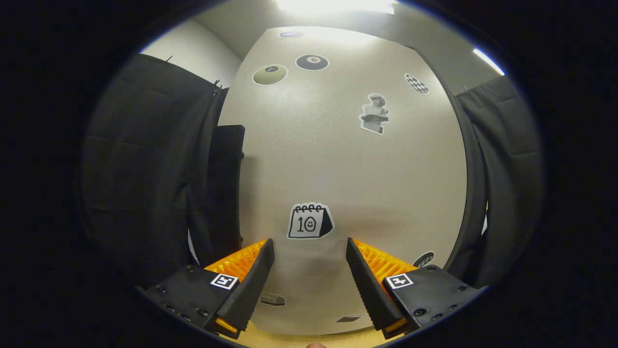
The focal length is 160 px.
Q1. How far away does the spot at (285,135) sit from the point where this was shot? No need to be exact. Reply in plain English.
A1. Roughly 0.15m from the viewpoint.

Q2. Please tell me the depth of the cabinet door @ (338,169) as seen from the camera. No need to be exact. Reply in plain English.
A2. I'd say 0.16m.

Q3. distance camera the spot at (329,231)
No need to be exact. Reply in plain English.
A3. 0.15m, roughly.

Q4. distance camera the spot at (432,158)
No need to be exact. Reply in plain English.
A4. It's roughly 0.16m from the lens.

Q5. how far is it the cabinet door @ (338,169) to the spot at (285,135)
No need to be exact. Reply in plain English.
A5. I'd say 0.07m.

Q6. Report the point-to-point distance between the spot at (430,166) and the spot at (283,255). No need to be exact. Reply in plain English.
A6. My estimate is 0.22m.

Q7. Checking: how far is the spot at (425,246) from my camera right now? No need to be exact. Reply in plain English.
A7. The camera is 0.15m from the spot at (425,246).

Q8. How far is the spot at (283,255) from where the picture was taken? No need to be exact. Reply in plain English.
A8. About 0.15m.

